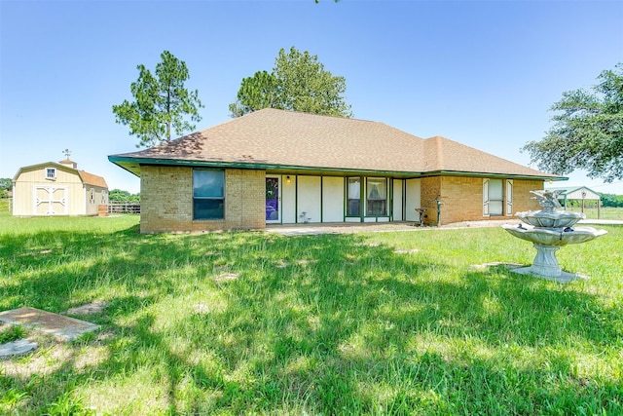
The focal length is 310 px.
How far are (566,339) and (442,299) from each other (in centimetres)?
121

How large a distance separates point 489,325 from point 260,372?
7.53ft

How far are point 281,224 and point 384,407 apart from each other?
12127mm

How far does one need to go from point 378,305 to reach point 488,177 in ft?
46.1

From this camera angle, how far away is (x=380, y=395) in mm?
1955

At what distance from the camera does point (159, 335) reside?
2758 mm

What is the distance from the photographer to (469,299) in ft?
12.3

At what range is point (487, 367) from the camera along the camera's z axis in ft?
7.49

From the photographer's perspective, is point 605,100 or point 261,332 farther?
point 605,100

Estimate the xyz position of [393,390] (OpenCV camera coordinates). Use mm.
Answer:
(540, 1194, 2008)

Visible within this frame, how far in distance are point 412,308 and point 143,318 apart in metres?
2.90

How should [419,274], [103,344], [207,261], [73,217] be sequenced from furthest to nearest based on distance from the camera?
[73,217], [207,261], [419,274], [103,344]

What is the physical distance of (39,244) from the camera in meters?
7.73

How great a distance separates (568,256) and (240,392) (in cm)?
730

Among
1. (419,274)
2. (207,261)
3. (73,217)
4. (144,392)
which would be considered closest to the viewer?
(144,392)

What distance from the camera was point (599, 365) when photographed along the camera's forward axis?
233 cm

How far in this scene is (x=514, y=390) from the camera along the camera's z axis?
6.72 feet

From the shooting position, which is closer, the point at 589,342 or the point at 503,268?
the point at 589,342

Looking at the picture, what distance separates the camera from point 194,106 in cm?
2508

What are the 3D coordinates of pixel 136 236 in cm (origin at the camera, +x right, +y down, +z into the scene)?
(-548, 88, 959)

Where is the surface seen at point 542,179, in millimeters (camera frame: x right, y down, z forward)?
(12015, -1467, 15906)

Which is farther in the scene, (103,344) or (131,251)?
(131,251)

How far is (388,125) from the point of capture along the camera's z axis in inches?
775
